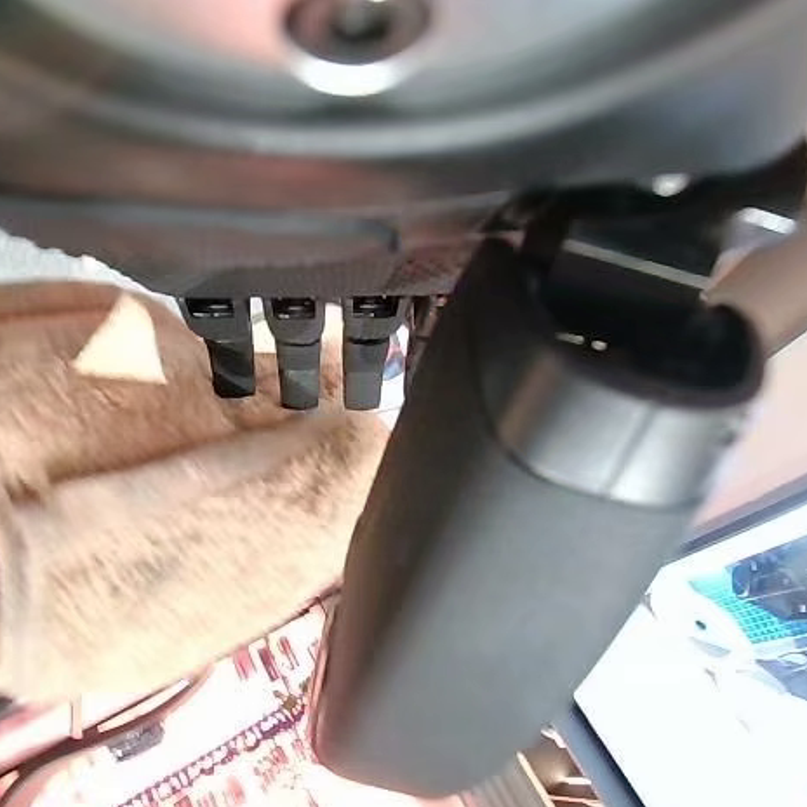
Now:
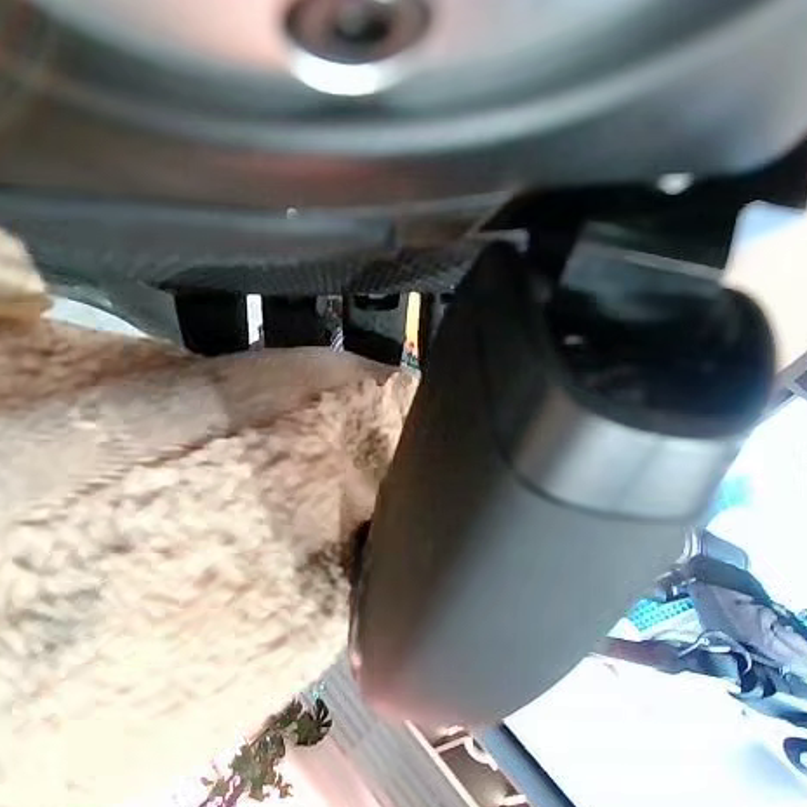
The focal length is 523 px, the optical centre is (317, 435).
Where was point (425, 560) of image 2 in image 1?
on the gripper
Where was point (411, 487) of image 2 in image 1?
on the gripper
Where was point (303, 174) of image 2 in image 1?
on the gripper
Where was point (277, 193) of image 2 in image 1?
on the gripper
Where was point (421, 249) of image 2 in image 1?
on the gripper
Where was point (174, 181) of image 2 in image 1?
on the gripper
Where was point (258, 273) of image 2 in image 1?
on the gripper
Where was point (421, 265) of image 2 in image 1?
on the gripper
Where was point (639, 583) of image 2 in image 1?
on the gripper
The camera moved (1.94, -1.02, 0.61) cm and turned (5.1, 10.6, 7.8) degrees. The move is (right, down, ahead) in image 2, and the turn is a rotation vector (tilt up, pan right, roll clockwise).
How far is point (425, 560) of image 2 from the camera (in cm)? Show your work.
Same point in image 1: it moves with the camera, so can't triangulate
Depth by eye ≈ 6.8 cm
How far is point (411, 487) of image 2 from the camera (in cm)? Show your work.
Same point in image 1: it moves with the camera, so can't triangulate
Depth by eye ≈ 6.9 cm
